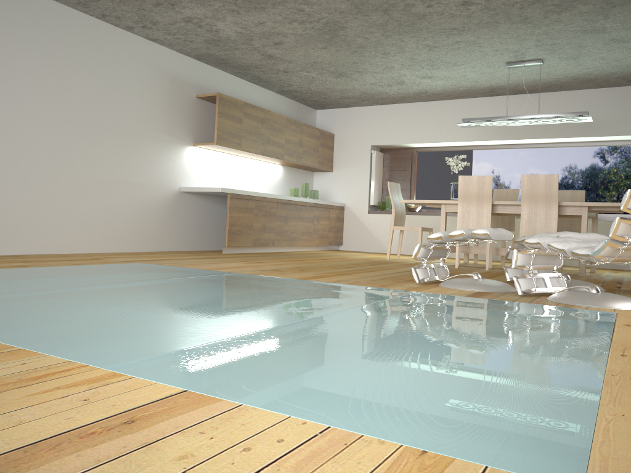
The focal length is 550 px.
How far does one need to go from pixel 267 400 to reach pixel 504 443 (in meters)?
0.50

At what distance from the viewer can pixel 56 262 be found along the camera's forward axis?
441cm

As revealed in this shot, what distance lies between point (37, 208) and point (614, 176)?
733 cm

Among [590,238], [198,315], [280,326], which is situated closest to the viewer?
[280,326]

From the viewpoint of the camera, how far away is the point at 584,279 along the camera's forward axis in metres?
5.23

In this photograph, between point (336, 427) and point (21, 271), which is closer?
point (336, 427)

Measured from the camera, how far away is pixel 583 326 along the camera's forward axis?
2.42 meters

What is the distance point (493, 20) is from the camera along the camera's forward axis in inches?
207

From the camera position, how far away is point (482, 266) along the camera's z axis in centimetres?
656

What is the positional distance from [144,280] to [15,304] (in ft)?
3.70

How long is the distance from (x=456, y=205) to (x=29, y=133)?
178 inches

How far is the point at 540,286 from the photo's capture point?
3554mm

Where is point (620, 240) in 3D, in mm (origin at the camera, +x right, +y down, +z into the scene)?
(1683, 113, 3017)

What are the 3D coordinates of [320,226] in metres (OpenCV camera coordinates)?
(0.07, 0.10, 8.64)

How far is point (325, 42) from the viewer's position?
6097 mm

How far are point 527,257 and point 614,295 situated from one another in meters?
0.54

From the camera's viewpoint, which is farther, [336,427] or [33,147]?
[33,147]

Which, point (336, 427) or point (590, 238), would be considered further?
point (590, 238)

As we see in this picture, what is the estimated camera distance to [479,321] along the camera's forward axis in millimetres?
2418

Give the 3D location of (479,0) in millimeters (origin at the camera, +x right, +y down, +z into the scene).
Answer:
(1449, -1941, 4821)

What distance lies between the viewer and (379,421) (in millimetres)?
1108

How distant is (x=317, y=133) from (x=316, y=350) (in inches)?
294

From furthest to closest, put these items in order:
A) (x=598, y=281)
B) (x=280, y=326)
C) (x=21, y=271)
(x=598, y=281) → (x=21, y=271) → (x=280, y=326)
